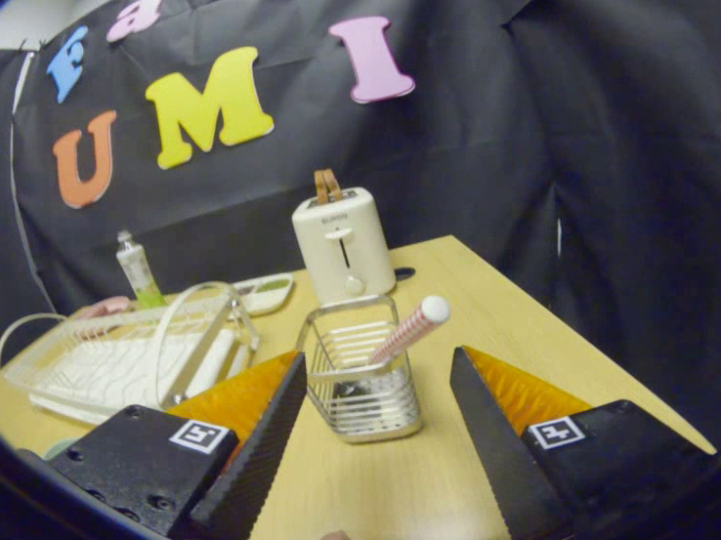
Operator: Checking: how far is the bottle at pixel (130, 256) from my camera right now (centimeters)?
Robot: 45.5 centimeters
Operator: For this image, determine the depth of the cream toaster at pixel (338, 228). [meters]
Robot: 0.405 meters
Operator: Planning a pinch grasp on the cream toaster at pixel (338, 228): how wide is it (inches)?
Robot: 4.5 inches
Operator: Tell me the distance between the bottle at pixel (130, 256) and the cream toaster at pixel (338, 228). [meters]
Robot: 0.427 meters
